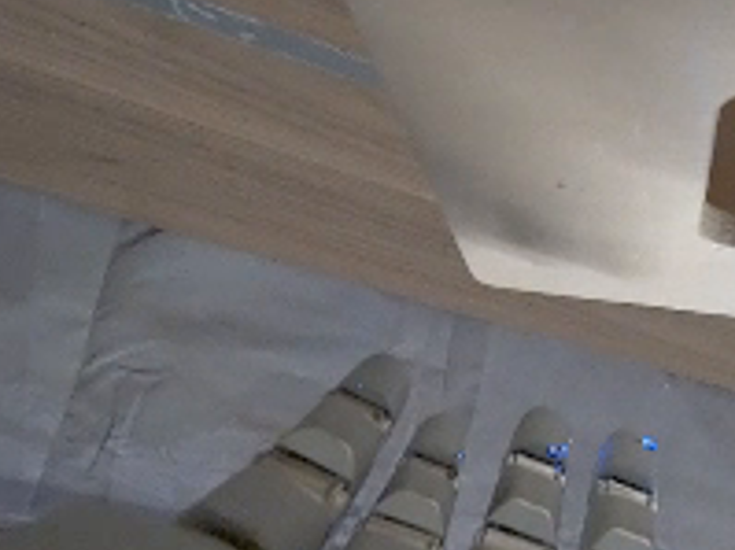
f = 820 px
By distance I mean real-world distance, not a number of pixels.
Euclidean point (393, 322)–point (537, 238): 0.42 meters
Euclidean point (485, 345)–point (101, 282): 0.27 meters
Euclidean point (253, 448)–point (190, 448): 0.04 meters
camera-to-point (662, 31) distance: 0.14 meters
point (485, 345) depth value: 0.64 meters
